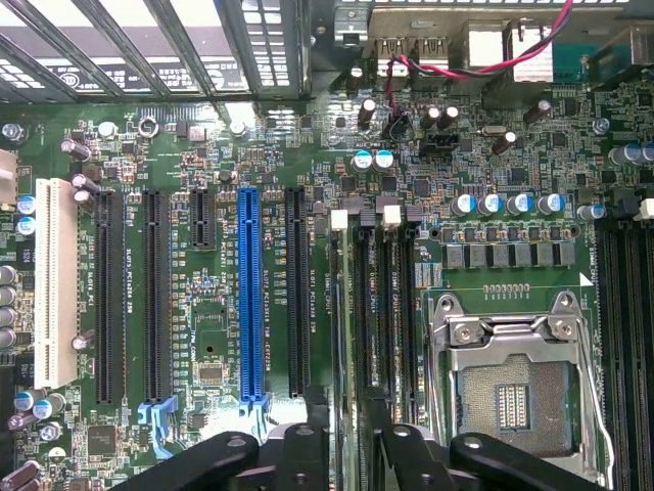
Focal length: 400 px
**Question:** What depth would a depth sensor at the camera report for point (286, 410)? Round it. Don't use digits.
**Answer:** Eighteen centimetres

**Question:** 40 centimetres: is point (316, 346) farther than that from the camera? True or false?
**Answer:** False

**Question:** how far away is the empty processor socket seen at (515, 384) from the camera in this shot
Round it. Don't use digits.
**Answer:** Eighteen centimetres

**Question:** How much distance lies between point (200, 299) and the empty processor socket seen at (515, 384), point to point? Round it. Don't use digits.
**Answer:** Fifteen centimetres

**Question:** Camera-to-point (197, 78) range? Round it. Don't use digits.
**Answer:** Sixteen centimetres

**Question:** What's the depth to point (34, 87)? Round it. Don't use digits.
**Answer:** Seventeen centimetres

**Question:** Depth to point (123, 447), please. Round it. Don't use digits.
**Answer:** Seventeen centimetres

**Question:** Estimate the distance between the camera and point (339, 307). Round it. Don't use digits.
**Answer:** Seventeen centimetres

